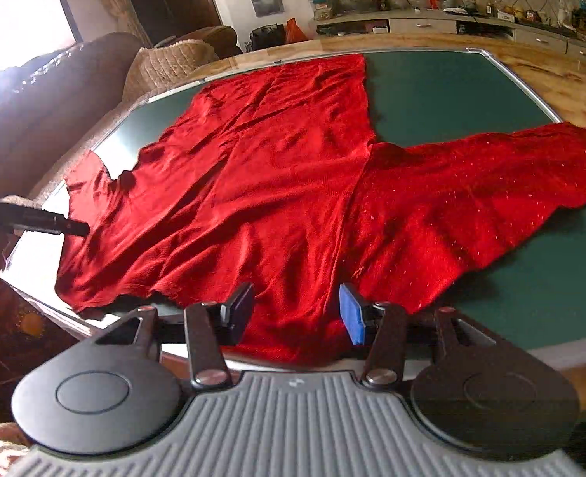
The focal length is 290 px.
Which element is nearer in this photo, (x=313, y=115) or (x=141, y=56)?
(x=313, y=115)

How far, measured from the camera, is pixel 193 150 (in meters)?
0.353

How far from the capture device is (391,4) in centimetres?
149.6

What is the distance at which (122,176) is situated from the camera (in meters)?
0.351

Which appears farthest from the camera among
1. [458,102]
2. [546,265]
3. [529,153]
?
[458,102]

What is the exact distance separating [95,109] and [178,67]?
0.539m

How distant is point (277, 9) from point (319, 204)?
2.296 meters

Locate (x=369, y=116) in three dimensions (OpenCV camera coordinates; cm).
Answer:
(8.9, -14.0, 30.8)

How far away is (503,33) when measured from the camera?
1214mm

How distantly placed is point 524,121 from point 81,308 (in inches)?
20.65

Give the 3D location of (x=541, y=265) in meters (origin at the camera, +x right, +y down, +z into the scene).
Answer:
(0.168, 0.021, 0.142)

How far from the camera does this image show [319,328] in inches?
6.17

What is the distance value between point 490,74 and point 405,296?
1.424ft

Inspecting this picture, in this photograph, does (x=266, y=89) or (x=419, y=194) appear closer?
(x=419, y=194)

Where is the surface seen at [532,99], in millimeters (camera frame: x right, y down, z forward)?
(342, -194, 269)

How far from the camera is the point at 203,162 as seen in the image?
324 mm

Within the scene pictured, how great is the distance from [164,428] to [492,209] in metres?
0.226

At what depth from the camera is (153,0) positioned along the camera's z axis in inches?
74.76

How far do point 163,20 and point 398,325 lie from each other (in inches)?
129.39

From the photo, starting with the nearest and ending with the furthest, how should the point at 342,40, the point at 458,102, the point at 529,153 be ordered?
the point at 529,153, the point at 458,102, the point at 342,40

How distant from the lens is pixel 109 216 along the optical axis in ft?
0.979

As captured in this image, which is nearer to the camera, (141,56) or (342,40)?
(342,40)

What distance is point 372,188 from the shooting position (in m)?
0.220
